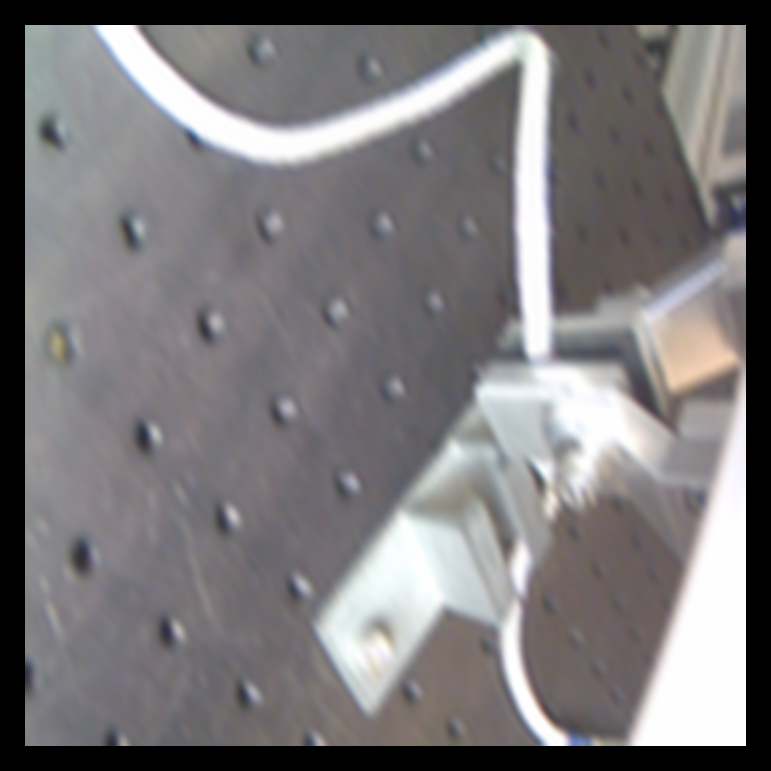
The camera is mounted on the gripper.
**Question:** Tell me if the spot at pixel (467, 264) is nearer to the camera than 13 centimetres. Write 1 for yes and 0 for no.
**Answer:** 0

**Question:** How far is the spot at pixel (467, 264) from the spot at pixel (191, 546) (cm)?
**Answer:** 10.8

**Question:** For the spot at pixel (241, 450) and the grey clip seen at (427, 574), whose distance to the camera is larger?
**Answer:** grey clip seen at (427, 574)

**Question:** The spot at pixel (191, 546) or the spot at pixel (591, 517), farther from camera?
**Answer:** spot at pixel (591, 517)

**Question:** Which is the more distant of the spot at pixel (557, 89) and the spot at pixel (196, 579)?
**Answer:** spot at pixel (557, 89)

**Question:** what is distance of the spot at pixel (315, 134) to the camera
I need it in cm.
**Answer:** 14.9

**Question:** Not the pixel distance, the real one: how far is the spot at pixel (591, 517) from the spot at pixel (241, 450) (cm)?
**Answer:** 15.5

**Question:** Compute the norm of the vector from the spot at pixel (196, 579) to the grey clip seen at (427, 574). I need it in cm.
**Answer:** 7.1

